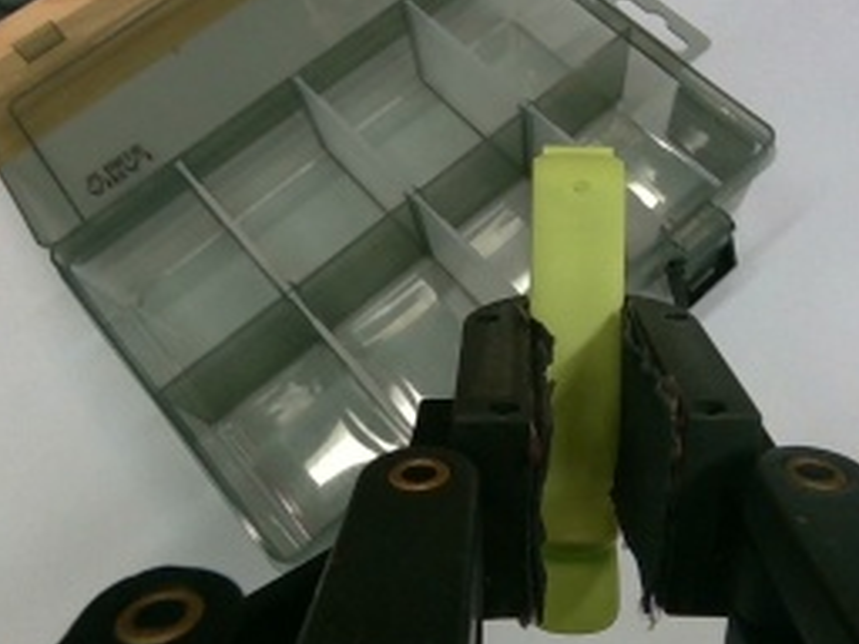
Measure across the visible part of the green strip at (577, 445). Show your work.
Physical size ≈ 6.5 cm
Endpoints: (577, 145), (577, 632)
Apparent size = 632 − 145 = 487 px
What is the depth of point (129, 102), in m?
0.285
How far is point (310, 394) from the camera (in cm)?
24.5
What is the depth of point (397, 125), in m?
0.281
